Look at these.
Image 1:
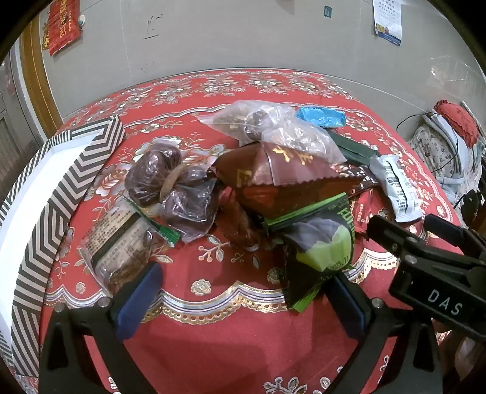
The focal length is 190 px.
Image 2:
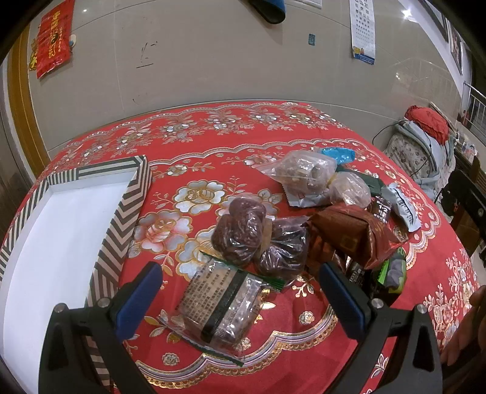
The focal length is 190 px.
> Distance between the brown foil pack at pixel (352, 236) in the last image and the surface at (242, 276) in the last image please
The surface at (242, 276) in the last image lies at a distance from the brown foil pack at pixel (352, 236) in the last image of about 7.8 cm.
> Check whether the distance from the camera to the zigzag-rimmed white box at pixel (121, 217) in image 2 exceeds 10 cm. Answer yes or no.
yes
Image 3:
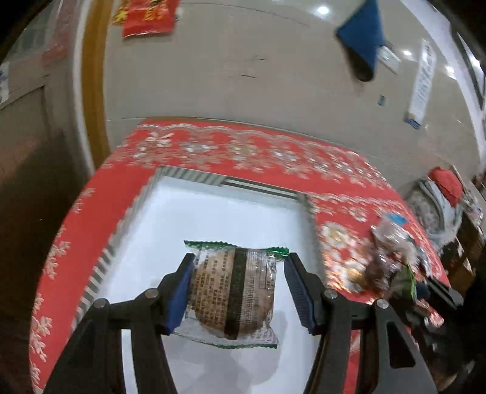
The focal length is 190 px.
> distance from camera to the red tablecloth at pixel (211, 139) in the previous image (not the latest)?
The red tablecloth at pixel (211, 139) in the previous image (not the latest) sits 30.9 cm from the camera.
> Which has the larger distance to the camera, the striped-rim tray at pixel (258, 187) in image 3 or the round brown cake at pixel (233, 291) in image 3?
Between the round brown cake at pixel (233, 291) in image 3 and the striped-rim tray at pixel (258, 187) in image 3, the one that lies farther from the camera is the striped-rim tray.
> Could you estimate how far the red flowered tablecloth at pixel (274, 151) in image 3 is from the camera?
The depth of the red flowered tablecloth at pixel (274, 151) in image 3 is 43.5 cm.
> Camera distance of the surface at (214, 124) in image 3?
Along the camera's viewing axis, the surface at (214, 124) in image 3 is 49.5 cm out.
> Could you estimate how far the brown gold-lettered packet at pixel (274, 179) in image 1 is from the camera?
Measured from the camera, the brown gold-lettered packet at pixel (274, 179) in image 1 is 8.5 cm away.
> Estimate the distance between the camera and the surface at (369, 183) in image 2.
The surface at (369, 183) in image 2 has a depth from the camera of 22.0 cm.
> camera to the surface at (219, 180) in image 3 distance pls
The surface at (219, 180) in image 3 has a depth from the camera of 26.0 cm.
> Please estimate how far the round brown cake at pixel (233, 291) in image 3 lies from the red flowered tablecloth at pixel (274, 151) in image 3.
distance from the round brown cake at pixel (233, 291) in image 3 to the red flowered tablecloth at pixel (274, 151) in image 3 is roughly 39.7 cm
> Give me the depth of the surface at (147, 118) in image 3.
The scene depth at the surface at (147, 118) in image 3 is 48.5 cm.
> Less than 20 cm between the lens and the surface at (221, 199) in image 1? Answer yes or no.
yes
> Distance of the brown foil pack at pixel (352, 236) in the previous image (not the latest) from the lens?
The distance between the camera and the brown foil pack at pixel (352, 236) in the previous image (not the latest) comes out to 10.6 cm.
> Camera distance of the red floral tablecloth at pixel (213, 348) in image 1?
The red floral tablecloth at pixel (213, 348) in image 1 has a depth from the camera of 8.4 cm.
